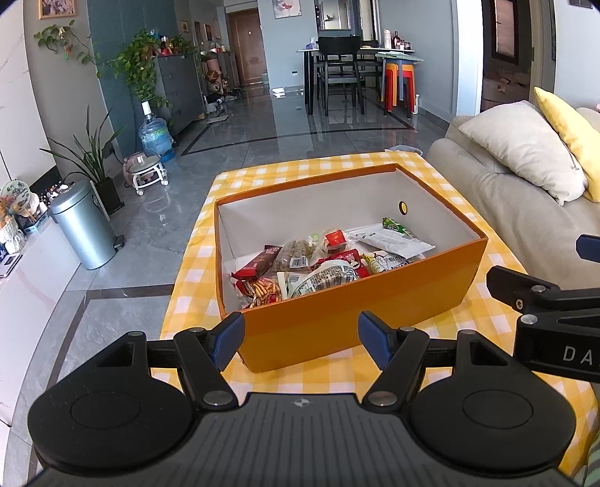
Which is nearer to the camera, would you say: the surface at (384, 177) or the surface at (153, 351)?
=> The surface at (153, 351)
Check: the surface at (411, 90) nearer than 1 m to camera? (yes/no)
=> No
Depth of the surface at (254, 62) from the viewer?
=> 4.660 m
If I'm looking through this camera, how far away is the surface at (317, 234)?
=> 0.464 m
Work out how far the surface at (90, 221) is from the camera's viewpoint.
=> 1.033 m
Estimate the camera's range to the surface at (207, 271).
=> 0.441 m
